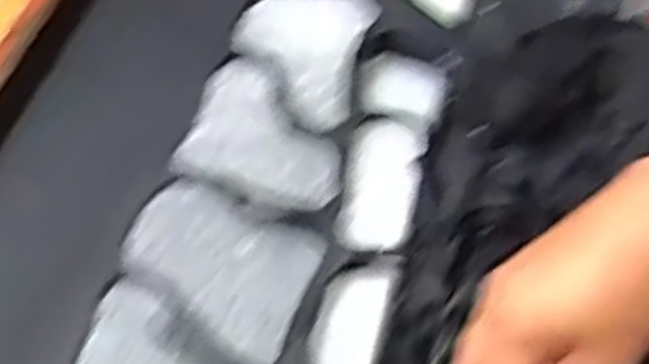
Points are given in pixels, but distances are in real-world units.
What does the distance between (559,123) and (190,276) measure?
0.938 ft

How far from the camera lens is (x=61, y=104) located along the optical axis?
2.173 ft

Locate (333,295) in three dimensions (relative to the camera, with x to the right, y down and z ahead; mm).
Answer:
(5, 67, 567)

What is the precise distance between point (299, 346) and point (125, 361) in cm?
10.6

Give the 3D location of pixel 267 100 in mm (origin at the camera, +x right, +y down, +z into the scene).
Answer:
(-40, -57, 676)

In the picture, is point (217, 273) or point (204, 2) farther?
point (204, 2)

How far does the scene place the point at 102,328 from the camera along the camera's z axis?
0.584 meters

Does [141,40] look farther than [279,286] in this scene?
Yes

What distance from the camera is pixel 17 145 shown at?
0.665 m

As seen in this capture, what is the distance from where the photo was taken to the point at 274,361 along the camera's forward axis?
54.4cm

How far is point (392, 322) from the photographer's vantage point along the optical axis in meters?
0.569

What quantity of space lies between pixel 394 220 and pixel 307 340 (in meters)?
0.107

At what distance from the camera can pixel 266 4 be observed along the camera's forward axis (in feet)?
2.401

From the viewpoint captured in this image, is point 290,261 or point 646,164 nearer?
point 646,164

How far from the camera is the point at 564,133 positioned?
2.284 feet

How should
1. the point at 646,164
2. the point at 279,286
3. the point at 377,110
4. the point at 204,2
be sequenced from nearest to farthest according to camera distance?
the point at 646,164, the point at 279,286, the point at 377,110, the point at 204,2

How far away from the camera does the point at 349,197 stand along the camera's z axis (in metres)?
0.625

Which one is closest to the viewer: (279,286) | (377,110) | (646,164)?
(646,164)

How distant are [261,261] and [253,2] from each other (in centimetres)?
23.6

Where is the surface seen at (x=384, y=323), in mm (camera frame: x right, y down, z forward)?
(35, 83, 565)

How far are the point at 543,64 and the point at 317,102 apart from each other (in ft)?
0.519

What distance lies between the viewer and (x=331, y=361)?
0.542m

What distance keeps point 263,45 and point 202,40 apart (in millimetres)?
45
